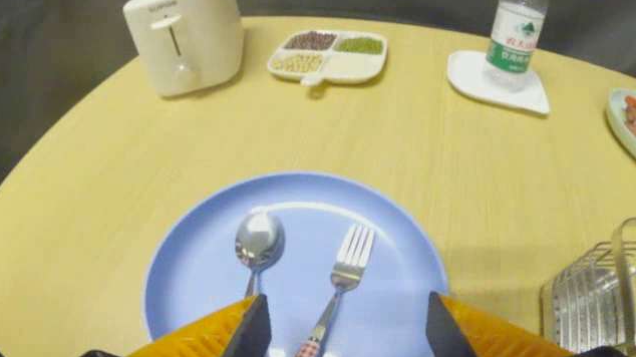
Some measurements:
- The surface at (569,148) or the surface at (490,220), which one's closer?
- Of the surface at (490,220) and the surface at (569,148), the camera is closer to the surface at (490,220).
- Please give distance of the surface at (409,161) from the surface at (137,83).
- The Euclidean distance from the surface at (409,161) to the surface at (137,83) measures 45.0 centimeters.
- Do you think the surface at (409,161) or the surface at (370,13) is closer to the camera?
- The surface at (409,161) and the surface at (370,13) differ in depth, and the closer of them is the surface at (409,161).
